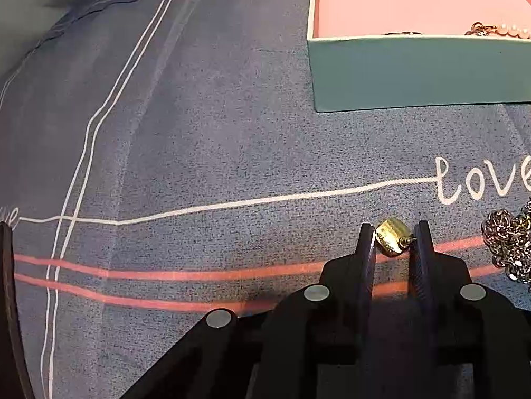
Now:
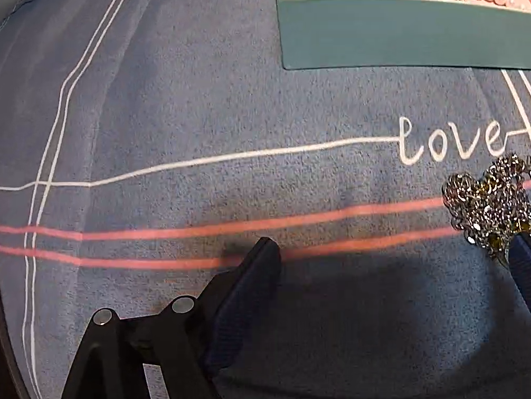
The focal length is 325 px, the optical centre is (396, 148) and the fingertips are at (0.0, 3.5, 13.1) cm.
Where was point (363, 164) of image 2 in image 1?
[401, 206]
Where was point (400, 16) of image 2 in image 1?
[429, 55]
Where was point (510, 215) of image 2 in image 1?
out of view
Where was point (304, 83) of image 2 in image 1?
[338, 126]
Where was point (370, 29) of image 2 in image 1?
[401, 69]
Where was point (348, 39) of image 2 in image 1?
[380, 80]
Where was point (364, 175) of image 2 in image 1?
[403, 217]
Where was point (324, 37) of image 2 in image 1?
[356, 79]
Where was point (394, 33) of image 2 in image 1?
[425, 72]
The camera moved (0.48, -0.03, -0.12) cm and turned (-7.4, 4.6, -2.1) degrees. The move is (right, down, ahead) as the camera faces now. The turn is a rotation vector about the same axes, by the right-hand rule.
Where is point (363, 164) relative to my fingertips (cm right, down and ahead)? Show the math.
In image 1: (401, 206)
Lens distortion: small
Corrected for the turn = (401, 206) rotated by (7.4, -4.6, 2.1) degrees = (374, 163)
Parallax in x = 374 - 363 = 11 px
Pixels from centre = 374 - 396 = -22 px
Depth = (focal length * move right - pixels from centre * move ahead) / parallax = (325 * 0.48 - (-22) * (-0.12)) / 11 = (156 - 2.64) / 11 = 153.36 / 11 = 13.9 cm
Right of the camera = (x - centre x) * depth / focal length = (363 - 396) * 13.9 / 325 = -1.4 cm
Down from the camera = (y - centre y) * depth / focal length = (164 - 148) * 13.9 / 325 = 0.7 cm
Offset = (right, down, depth) - fingertips = (-1.4, 0.7, 13.9) - (0.0, 3.5, 13.1) = (-1.4, -2.8, 0.8) cm
Would the fingertips close on that exact spot? no
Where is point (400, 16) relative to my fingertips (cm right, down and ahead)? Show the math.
In image 1: (429, 55)
Lens distortion: too large to triangulate
Estimated depth ~ 14.4 cm
Right of the camera ~ 0.2 cm
Down from the camera ~ -6.2 cm
Offset = (right, down, depth) - fingertips = (0.2, -6.2, 14.4) - (0.0, 3.5, 13.1) = (0.2, -9.7, 1.3) cm
Would the fingertips close on that exact spot? no
